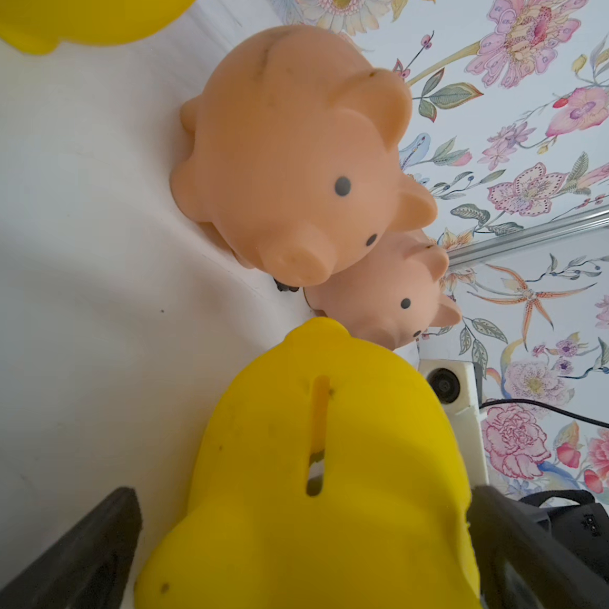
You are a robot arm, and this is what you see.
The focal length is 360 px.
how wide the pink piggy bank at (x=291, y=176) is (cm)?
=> Around 10.8 centimetres.
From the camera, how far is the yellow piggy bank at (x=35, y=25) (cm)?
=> Around 10.1 centimetres.
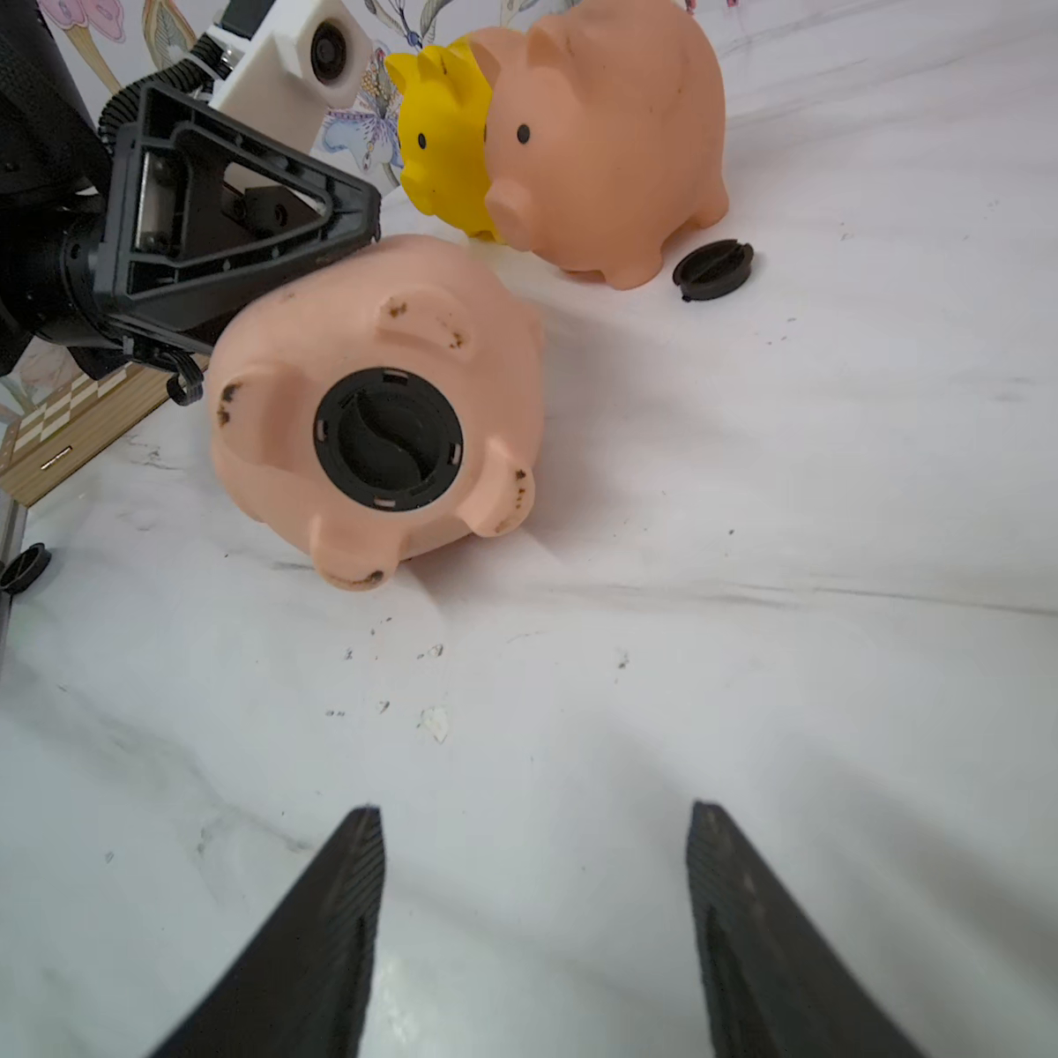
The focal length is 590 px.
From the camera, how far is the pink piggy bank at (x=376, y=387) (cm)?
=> Around 16.7 centimetres.
